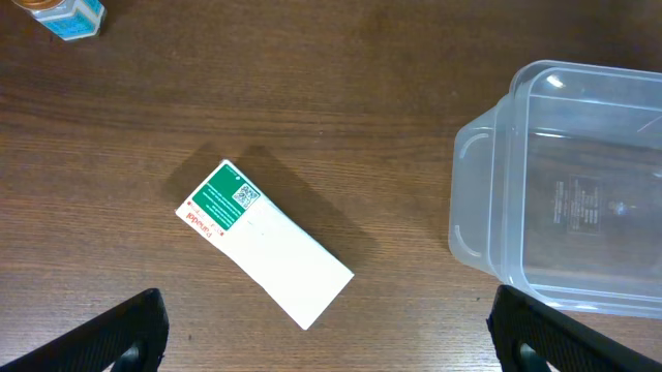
1. What's the distance from my viewpoint to point (63, 40)? (Unit: inches) Number only.
10.2
2. How far away does point (283, 324) sit from the point where this was shot? (Unit: inches) Number only.
10.0
3. How far away from the viewer does point (309, 47) sit? (Unit: inches) Number only.
10.8
